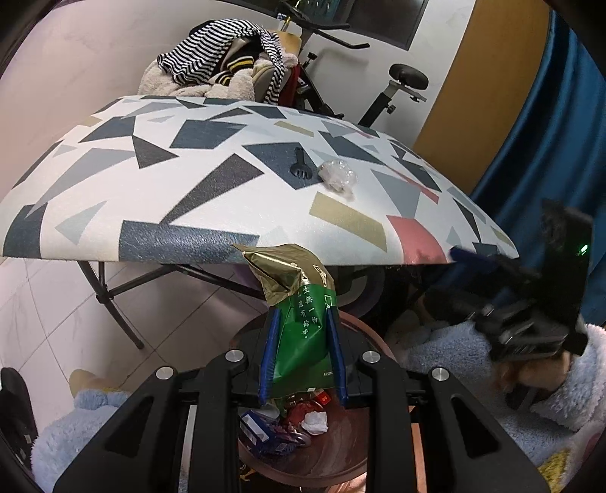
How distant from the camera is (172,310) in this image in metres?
0.60

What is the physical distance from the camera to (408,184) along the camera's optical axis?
0.39 m

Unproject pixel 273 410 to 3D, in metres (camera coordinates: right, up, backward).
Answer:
(-0.052, -0.299, -0.365)

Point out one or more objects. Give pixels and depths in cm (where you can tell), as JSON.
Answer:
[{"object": "small black plastic fork", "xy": [299, 168], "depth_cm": 29.5}, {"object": "crumpled clear plastic wrapper", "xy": [337, 176]}]

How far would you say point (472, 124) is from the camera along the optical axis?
0.56m

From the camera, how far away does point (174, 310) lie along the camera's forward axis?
1.970ft

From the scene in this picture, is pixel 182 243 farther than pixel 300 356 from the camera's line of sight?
Yes

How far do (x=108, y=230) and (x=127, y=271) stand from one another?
646 mm

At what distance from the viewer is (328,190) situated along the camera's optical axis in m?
0.27

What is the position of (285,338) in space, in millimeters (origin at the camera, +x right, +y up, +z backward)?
(-8, -41, -106)

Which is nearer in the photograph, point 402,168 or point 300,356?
point 300,356

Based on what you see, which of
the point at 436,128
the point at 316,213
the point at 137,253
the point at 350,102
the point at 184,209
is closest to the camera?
the point at 137,253

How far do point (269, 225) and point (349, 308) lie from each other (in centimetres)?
40.1

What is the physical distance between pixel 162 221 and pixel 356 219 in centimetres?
19.1

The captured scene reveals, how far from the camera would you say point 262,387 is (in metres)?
0.07

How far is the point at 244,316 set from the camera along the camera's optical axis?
0.66 meters

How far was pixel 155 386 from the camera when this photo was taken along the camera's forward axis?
2.19 inches

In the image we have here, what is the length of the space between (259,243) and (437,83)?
1.44 meters
